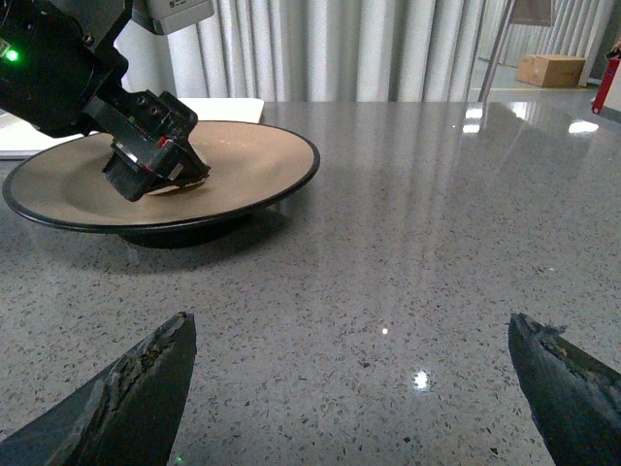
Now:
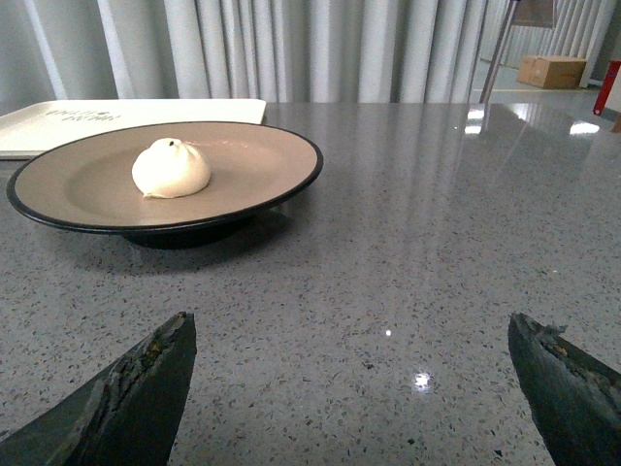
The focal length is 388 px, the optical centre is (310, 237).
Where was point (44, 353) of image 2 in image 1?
[39, 353]
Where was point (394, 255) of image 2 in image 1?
[391, 254]
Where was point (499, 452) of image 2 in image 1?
[494, 450]
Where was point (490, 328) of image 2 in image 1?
[487, 326]
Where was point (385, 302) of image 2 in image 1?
[382, 300]
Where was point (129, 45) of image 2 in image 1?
[127, 44]
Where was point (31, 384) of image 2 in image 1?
[26, 384]
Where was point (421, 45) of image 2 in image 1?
[419, 44]
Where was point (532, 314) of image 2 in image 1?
[529, 312]
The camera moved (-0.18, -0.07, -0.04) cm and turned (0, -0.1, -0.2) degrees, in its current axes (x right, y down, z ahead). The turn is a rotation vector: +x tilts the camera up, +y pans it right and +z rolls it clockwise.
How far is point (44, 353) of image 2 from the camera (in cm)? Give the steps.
Match in image 1: (39, 353)
Lens distortion: small
Corrected for the turn = (39, 353) rotated by (0, 0.1, 0.2) degrees = (40, 352)
Shift in x = 40 - 44 = -4 px, too small to triangulate
Depth by eye ≈ 19.2 cm
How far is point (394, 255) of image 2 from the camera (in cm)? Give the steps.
Match in image 1: (391, 254)
Lens distortion: small
Corrected for the turn = (391, 254) rotated by (0, 0.1, 0.2) degrees = (392, 254)
Shift in x = 392 - 394 = -2 px, too small to triangulate
Depth by eye ≈ 27.0 cm
